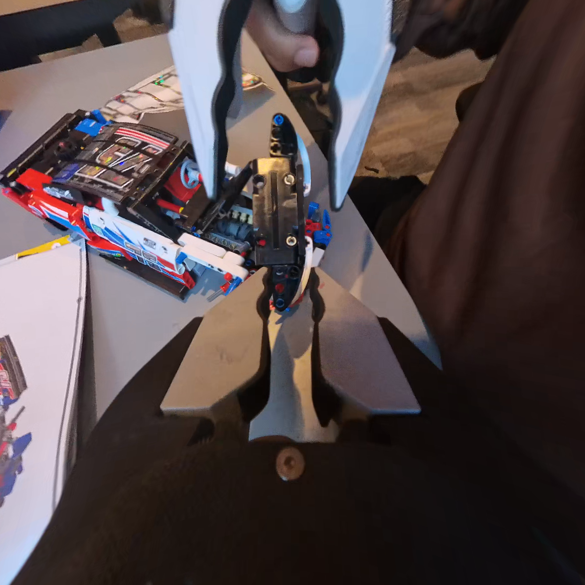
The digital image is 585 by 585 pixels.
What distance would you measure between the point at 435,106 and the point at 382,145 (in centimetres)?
43.0

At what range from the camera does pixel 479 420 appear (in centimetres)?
17.2

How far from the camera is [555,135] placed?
13.2cm

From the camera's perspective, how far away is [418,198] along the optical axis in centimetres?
24.4

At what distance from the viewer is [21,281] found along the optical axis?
230 mm

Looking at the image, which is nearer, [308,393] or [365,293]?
[308,393]

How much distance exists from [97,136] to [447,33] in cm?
31.4

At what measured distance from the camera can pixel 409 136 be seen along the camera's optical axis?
4.098ft

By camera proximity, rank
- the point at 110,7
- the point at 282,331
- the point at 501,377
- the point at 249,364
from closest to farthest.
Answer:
the point at 249,364 → the point at 501,377 → the point at 282,331 → the point at 110,7

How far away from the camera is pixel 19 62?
0.385 m

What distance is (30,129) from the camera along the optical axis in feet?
1.029

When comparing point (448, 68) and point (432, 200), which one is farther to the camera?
point (448, 68)

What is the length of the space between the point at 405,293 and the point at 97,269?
0.287 metres

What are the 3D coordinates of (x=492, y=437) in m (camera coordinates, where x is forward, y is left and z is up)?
(0.167, -0.136, -0.098)

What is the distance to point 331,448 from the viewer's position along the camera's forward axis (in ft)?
0.171

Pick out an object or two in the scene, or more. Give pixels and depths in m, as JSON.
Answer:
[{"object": "white curved strip", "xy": [305, 166], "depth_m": 0.138}]

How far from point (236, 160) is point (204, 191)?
4.38 inches

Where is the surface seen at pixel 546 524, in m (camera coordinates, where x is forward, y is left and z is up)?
(0.149, -0.154, -0.141)
